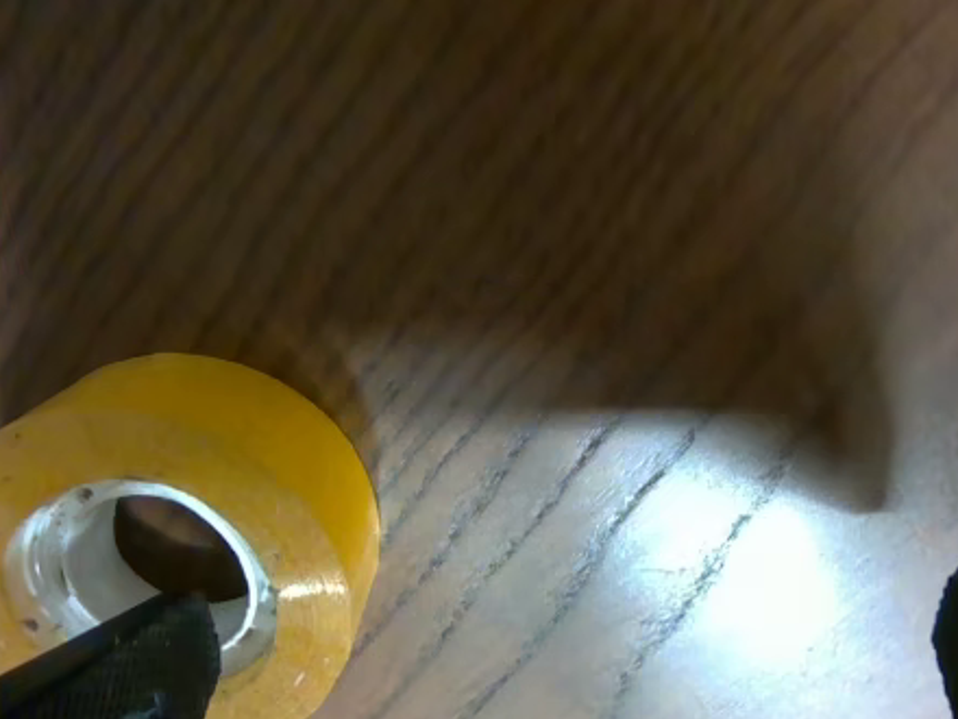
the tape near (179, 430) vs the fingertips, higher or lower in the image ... higher
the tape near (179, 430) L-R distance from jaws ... left: 43 millimetres
